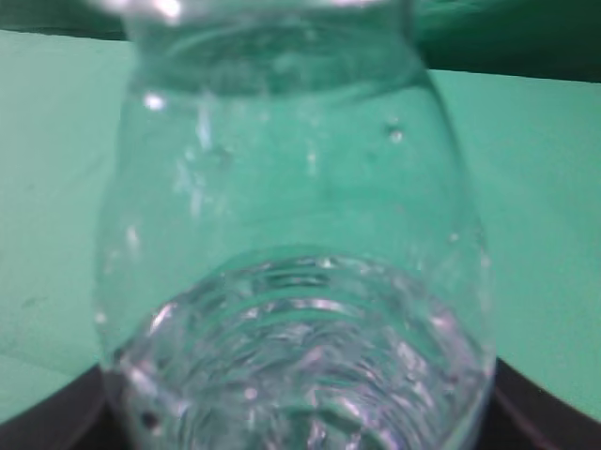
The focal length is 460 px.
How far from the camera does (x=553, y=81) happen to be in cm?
38.6

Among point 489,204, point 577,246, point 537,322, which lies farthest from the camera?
point 489,204

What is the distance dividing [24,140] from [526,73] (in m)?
0.42

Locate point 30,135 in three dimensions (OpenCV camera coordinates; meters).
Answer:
(-0.201, -0.054, 0.344)

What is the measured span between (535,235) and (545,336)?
0.213 feet

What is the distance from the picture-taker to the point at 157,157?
1.016ft

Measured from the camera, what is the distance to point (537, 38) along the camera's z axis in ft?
1.32

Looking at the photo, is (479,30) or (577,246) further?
(479,30)

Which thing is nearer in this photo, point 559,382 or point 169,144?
point 559,382

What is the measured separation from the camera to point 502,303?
0.21 m

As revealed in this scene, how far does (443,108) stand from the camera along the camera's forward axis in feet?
1.17

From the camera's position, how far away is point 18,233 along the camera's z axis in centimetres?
26.0

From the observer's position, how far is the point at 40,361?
196 millimetres

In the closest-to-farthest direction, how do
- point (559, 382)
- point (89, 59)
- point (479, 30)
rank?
point (559, 382) < point (479, 30) < point (89, 59)

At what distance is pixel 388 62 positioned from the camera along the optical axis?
1.303ft

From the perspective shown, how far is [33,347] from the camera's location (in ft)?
0.66

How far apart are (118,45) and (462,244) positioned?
413 mm

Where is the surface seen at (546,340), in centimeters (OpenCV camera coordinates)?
(10.3, 5.6, 19.6)

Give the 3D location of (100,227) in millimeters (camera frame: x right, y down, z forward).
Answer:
(-114, 11, 263)

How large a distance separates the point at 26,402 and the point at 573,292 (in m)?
0.24

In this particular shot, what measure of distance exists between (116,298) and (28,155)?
0.536ft

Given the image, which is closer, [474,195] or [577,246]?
[577,246]

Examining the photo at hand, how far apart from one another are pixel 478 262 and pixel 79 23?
513 millimetres
